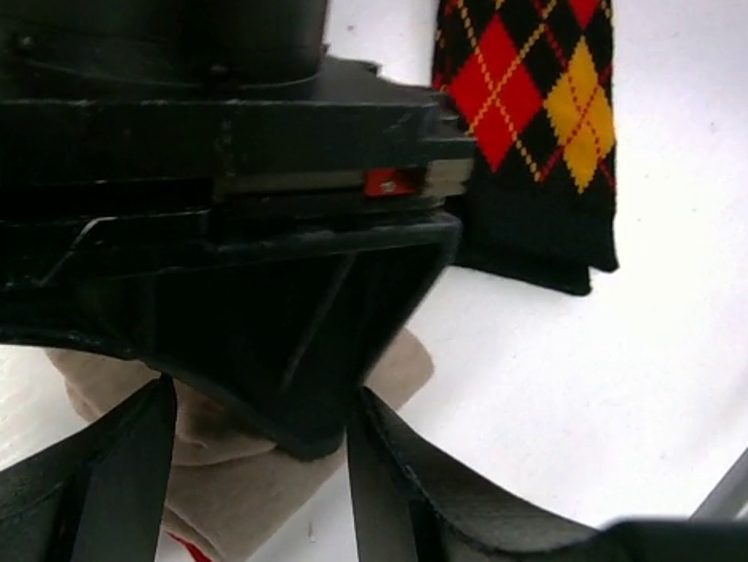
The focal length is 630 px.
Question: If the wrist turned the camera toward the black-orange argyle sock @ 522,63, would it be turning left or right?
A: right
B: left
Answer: A

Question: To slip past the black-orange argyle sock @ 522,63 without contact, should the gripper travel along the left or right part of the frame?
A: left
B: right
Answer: A

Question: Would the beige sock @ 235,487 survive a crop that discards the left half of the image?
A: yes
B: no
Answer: B

